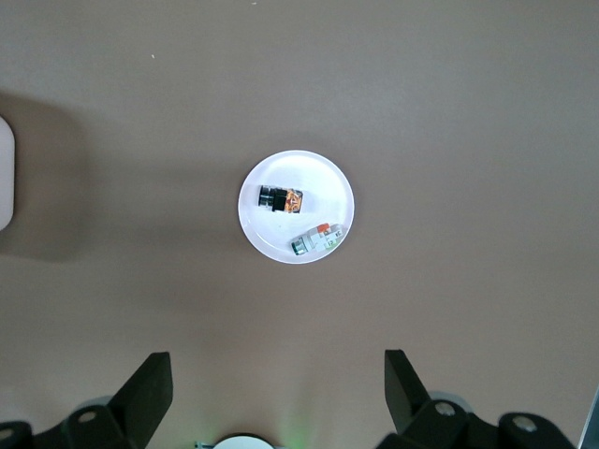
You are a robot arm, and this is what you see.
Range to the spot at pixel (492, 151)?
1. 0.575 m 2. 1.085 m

1

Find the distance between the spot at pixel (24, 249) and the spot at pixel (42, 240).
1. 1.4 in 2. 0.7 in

1

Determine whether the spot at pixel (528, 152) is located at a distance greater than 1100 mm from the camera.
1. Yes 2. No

2

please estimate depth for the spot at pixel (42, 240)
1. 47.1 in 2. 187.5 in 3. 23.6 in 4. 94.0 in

3

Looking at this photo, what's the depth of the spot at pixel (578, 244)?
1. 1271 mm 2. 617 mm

2

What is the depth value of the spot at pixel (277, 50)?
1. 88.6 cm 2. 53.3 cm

2

